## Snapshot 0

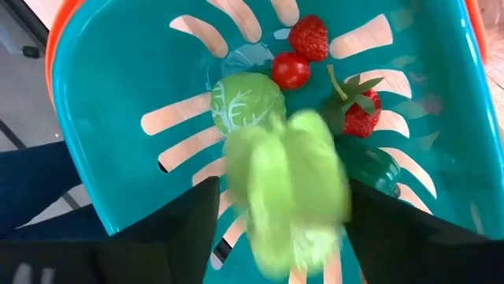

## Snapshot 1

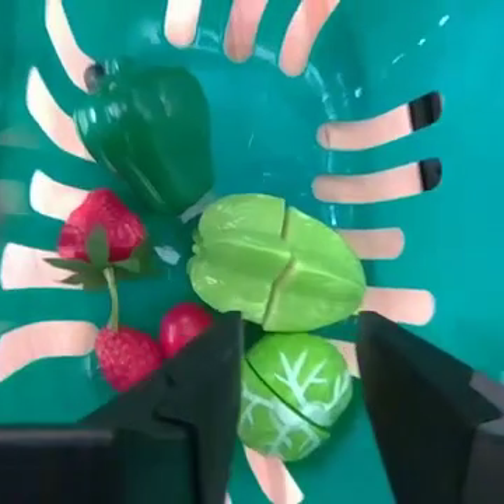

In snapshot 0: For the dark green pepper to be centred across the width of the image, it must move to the left.
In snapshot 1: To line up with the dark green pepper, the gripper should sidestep left.
